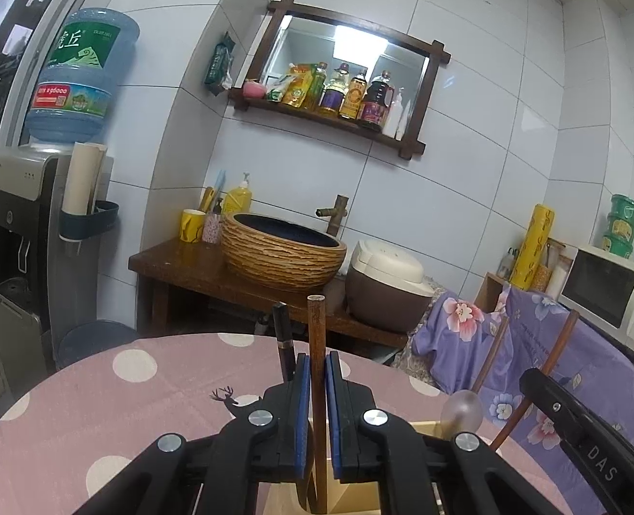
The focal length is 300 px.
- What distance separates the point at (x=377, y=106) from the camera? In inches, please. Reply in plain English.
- Somewhere near 36.8 inches.
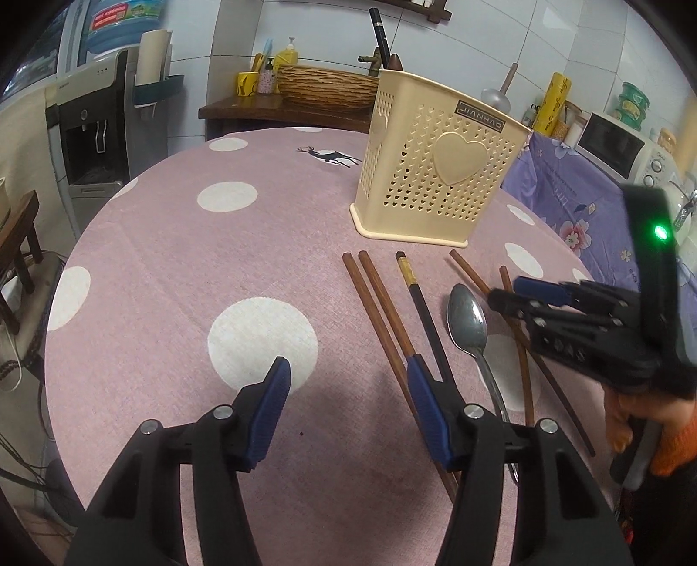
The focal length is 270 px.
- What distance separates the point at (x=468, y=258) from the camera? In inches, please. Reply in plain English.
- Somewhere near 10.6 inches.
